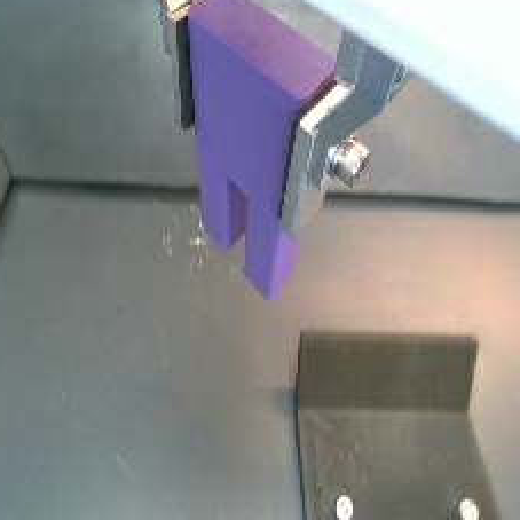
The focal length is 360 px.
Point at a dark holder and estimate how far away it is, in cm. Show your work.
Location: (383, 422)
Opposite edges: (298, 426), (470, 426)
Size in pixels = 470 - 298 = 172 px
True size ≈ 11.7 cm
Depth = focal length × true size / size in pixels = 360 × 11.7 / 172 = 24.5 cm
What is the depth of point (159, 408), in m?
0.246
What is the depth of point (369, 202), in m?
0.339
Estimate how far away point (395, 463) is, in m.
0.228
